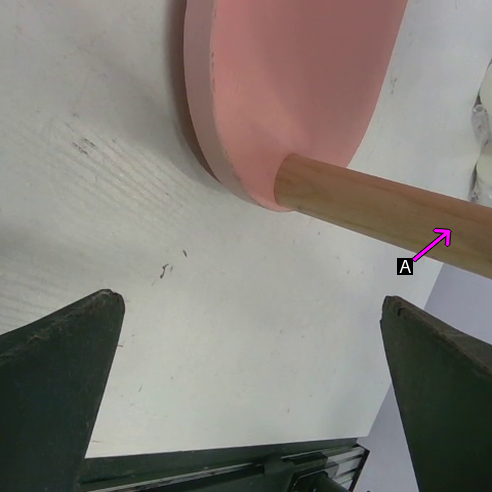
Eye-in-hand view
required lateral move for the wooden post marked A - right
